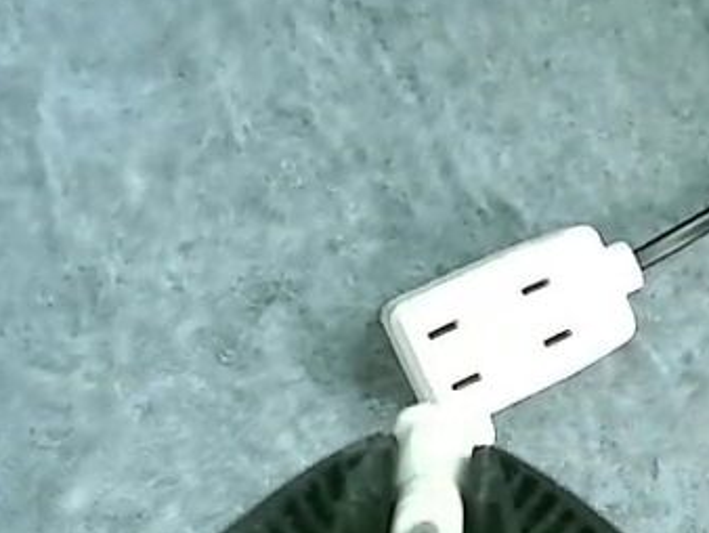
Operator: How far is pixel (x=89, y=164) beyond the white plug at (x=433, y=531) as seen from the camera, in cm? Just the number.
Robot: 9.1
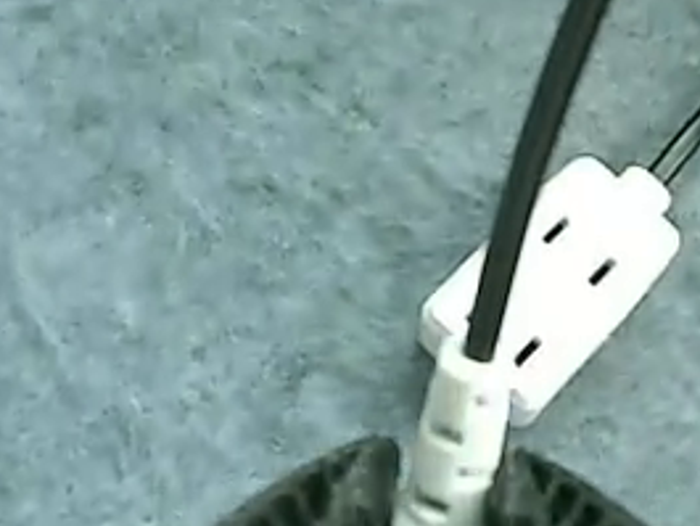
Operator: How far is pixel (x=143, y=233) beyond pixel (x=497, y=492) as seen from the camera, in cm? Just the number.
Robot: 13.8
